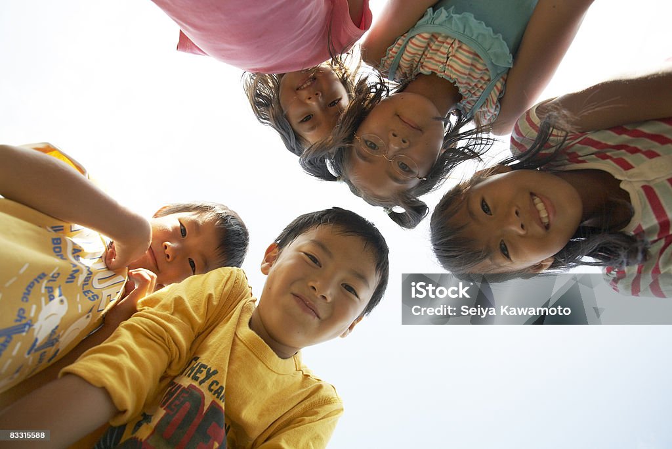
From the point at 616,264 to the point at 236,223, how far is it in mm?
799

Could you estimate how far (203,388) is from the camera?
65 cm

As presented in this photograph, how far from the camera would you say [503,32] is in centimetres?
90

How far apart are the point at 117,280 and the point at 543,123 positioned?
2.60 feet

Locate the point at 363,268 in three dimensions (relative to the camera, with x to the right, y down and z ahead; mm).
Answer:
(50, 79, 784)

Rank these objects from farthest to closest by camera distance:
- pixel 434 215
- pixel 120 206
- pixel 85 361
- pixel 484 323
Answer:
pixel 484 323 → pixel 434 215 → pixel 120 206 → pixel 85 361

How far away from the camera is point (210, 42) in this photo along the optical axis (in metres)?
0.83

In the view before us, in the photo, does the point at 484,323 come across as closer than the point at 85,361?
No

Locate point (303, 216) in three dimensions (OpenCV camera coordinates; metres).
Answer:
(-0.07, -0.02, 0.96)

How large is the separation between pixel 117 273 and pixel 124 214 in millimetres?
126

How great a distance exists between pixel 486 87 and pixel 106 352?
2.80 ft

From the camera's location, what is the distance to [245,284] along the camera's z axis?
0.84 meters

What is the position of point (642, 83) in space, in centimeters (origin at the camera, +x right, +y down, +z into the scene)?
(49, -22, 70)

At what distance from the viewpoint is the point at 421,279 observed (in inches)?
43.3

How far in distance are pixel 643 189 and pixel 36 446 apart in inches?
36.3

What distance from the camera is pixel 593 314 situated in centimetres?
109

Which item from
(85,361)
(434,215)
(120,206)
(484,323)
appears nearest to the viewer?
(85,361)

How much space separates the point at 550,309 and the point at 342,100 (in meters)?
0.73

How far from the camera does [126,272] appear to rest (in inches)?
29.9

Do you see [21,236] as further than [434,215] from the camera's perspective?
No

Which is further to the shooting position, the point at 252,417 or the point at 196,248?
the point at 196,248

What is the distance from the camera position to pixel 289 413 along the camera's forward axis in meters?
0.72

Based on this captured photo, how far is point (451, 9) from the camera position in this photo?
0.91 metres
